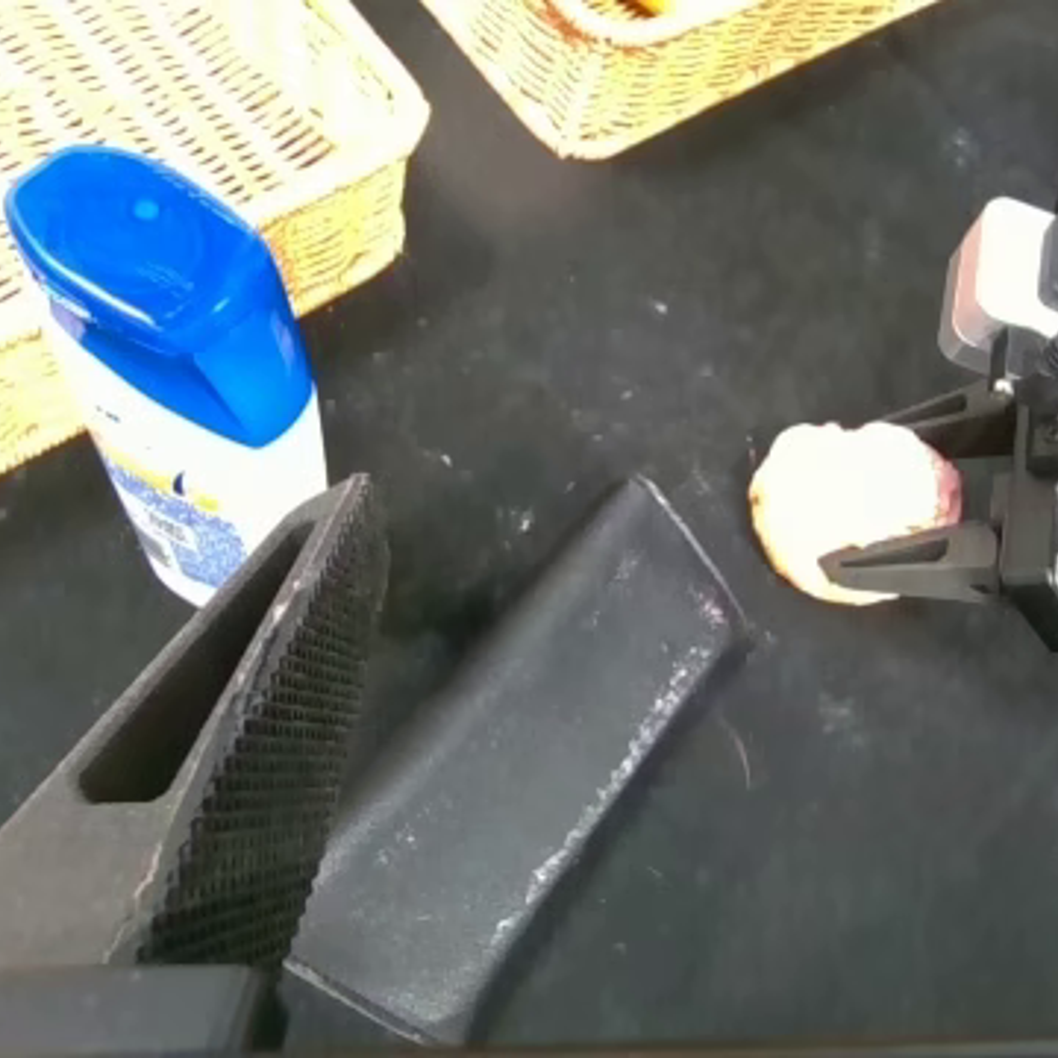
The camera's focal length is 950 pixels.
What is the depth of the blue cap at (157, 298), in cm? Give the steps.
Real span ~ 3.5 cm
Endpoints: (108, 362), (227, 210)
Span in the image = sqrt((227 - 108)**2 + (362 - 210)**2) = 193 px
Distance = focal length * real span / span in the image = 950 * 3.5 / 193 = 17.2 cm
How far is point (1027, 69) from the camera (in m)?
0.55
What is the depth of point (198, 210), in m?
0.17
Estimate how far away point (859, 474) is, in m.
0.35
